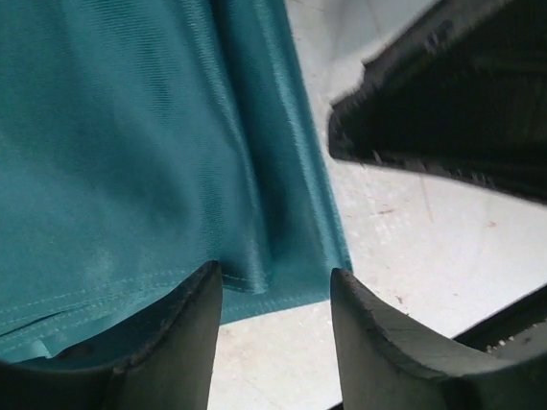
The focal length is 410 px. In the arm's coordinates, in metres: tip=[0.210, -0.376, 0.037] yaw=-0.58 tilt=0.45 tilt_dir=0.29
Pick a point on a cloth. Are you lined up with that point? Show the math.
Cloth: at (96, 158)
Where the gripper would land: (262, 256)
Error right in the picture ≈ -0.052 m
Error up in the picture ≈ 0.043 m
Picture right, in the arm's axes = (cos(yaw), sin(yaw)) = (cos(-0.58), sin(-0.58)) = (0.836, -0.548)
Picture up, in the arm's axes = (-sin(yaw), cos(yaw)) = (0.548, 0.836)
Move = error right * picture right + error up * picture up = -0.052 * (0.836, -0.548) + 0.043 * (0.548, 0.836) = (-0.020, 0.064) m
Goal = tip + move = (0.210, -0.376) + (-0.020, 0.064) = (0.190, -0.312) m
Distance to move = sqrt((-0.020)^2 + 0.064^2) = 0.067 m
Lined up (within 0.02 m)? 0.067 >= 0.02, so no
